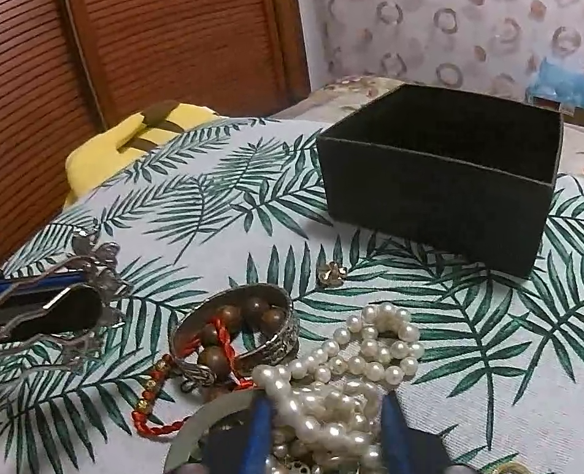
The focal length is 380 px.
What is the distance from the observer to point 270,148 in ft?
1.18

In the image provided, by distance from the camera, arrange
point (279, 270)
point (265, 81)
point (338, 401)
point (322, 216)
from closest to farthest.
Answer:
point (338, 401) < point (279, 270) < point (322, 216) < point (265, 81)

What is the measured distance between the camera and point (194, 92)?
1.06 meters

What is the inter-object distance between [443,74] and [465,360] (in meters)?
2.10

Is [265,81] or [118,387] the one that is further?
[265,81]

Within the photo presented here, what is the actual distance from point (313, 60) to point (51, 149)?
1.86m

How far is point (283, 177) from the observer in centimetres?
30.2

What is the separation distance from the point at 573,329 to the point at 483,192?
0.08m

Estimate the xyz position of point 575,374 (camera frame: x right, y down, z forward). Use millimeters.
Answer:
(122, 54, 121)

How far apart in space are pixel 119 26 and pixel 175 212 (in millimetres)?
814

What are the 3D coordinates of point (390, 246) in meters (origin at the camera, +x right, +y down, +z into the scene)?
(0.055, 0.004, 0.209)

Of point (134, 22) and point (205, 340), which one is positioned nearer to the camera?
point (205, 340)

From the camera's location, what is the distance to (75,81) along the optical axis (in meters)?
0.78

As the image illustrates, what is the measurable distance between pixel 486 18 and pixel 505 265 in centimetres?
198.6

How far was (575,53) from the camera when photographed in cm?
133.4

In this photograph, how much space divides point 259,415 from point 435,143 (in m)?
0.26

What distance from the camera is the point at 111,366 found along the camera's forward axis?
0.18m

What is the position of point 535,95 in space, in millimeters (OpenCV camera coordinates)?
(1147, -760, 1485)

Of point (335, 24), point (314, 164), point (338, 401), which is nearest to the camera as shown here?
point (338, 401)

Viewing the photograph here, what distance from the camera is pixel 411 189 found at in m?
0.19

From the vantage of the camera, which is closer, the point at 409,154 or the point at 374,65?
the point at 409,154

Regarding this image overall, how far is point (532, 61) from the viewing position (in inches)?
59.43

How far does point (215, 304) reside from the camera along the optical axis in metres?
0.18
